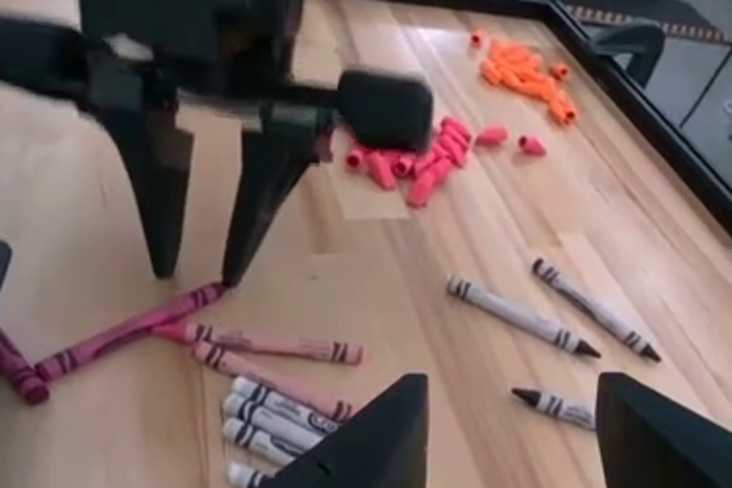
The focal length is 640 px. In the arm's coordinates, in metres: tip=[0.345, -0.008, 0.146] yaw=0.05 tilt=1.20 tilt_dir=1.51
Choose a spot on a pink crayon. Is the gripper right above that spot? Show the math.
Pink crayon: at (316, 349)
Going straight down, the gripper lands: below the picture
Gap right in the picture ≈ -0.039 m
Gap up in the picture ≈ 0.130 m
Picture right, in the arm's axes = (cos(yaw), sin(yaw)) = (cos(0.05), sin(0.05)) = (0.999, 0.050)
Picture up, in the arm's axes = (-sin(yaw), cos(yaw)) = (-0.050, 0.999)
Move = gap right × picture right + gap up × picture up = -0.039 × (0.999, 0.050) + 0.130 × (-0.050, 0.999) = (-0.045, 0.128) m
New position = tip + move = (0.345, -0.008) + (-0.045, 0.128) = (0.300, 0.120) m
Length of the move = √((-0.045)² + 0.128²) = 0.136 m
Lined up (within 0.02 m)? 0.136 ≥ 0.02, so no
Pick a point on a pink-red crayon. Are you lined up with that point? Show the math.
Pink-red crayon: at (134, 330)
Going straight down, the gripper lands: below the picture
Gap right in the picture ≈ -0.117 m
Gap up in the picture ≈ 0.121 m
Picture right, in the arm's axes = (cos(yaw), sin(yaw)) = (cos(0.05), sin(0.05)) = (0.999, 0.050)
Picture up, in the arm's axes = (-sin(yaw), cos(yaw)) = (-0.050, 0.999)
Move = gap right × picture right + gap up × picture up = -0.117 × (0.999, 0.050) + 0.121 × (-0.050, 0.999) = (-0.123, 0.115) m
New position = tip + move = (0.345, -0.008) + (-0.123, 0.115) = (0.222, 0.107) m
Length of the move = √((-0.123)² + 0.115²) = 0.168 m
Lined up (within 0.02 m)? 0.168 ≥ 0.02, so no
